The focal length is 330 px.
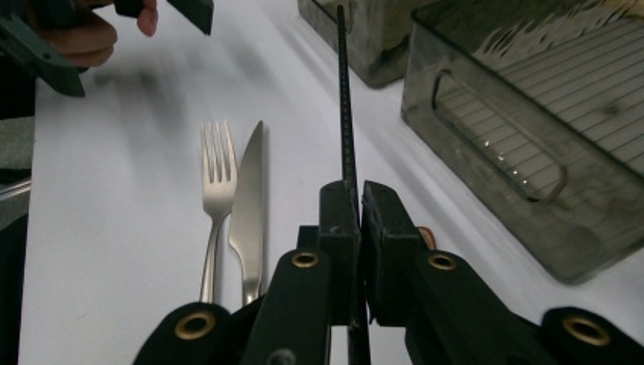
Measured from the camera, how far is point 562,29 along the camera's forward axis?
0.871 ft

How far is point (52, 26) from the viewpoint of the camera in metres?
0.23

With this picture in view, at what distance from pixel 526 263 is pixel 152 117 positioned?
282mm

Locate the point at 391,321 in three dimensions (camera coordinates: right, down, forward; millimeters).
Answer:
(16, 31, 74)

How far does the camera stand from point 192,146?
0.809 ft

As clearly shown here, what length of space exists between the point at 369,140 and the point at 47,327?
0.22 m

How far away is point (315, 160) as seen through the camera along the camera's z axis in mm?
228

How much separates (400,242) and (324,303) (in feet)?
0.08

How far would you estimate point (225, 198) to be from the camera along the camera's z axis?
21.3 cm

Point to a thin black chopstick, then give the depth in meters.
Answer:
(345, 98), 0.137 meters

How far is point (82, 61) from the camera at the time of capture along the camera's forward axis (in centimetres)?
24.8

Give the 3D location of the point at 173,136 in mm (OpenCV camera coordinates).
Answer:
(-115, -36, 255)

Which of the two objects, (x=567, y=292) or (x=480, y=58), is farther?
(x=480, y=58)

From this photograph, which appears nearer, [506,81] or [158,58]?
[506,81]

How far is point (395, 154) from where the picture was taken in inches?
8.85

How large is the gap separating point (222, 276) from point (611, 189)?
0.595 feet

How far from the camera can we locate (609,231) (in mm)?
130

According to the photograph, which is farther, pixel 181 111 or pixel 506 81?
pixel 181 111
